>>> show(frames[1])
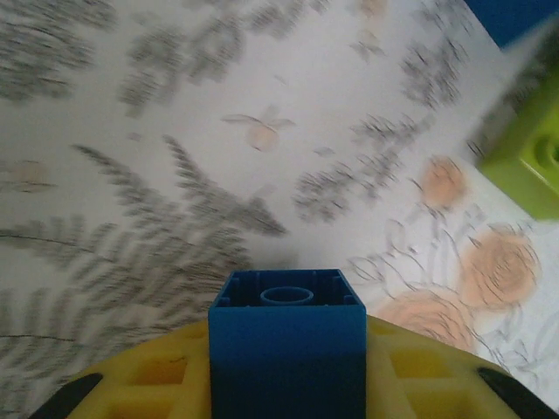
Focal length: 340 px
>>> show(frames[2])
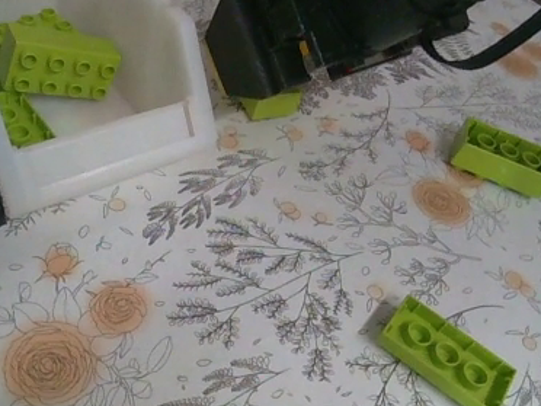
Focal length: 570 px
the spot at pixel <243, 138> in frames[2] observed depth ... 36.7 cm
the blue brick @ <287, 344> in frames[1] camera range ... 6.7 cm
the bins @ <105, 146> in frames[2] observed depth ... 27.4 cm
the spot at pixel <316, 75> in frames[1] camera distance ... 11.7 cm
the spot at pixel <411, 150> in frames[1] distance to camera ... 12.0 cm
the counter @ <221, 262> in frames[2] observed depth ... 29.8 cm
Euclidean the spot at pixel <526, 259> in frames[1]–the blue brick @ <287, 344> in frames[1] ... 10.6 cm
